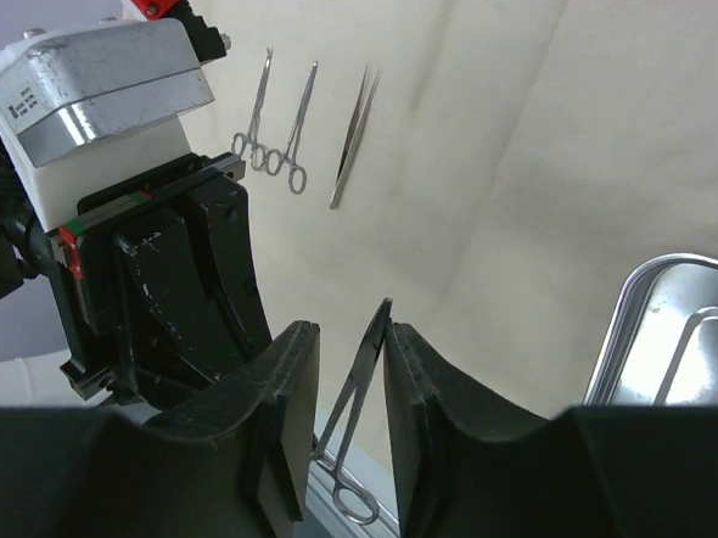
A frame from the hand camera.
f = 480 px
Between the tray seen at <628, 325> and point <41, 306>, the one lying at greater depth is point <41, 306>.
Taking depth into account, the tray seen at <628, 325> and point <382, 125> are 0.241 m apart.
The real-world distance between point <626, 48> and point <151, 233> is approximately 0.288 m.
